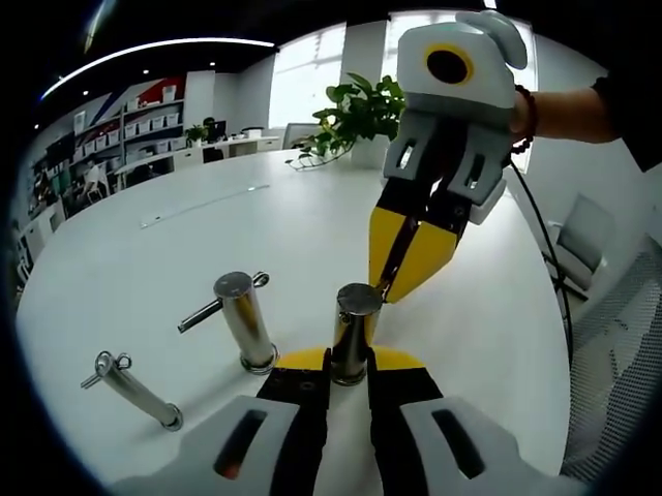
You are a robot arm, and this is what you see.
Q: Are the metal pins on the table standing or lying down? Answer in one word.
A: Standing
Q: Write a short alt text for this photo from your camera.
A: Two yellow-tipped grippers work at a metal pin on a white table in an office.
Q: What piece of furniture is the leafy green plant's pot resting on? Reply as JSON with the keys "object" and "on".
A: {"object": "potted plant", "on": "white table"}
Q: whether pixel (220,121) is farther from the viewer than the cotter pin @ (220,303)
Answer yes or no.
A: yes
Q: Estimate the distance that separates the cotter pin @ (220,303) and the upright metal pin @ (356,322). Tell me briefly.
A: approx 60 mm
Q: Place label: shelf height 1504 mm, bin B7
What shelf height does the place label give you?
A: 1504 mm
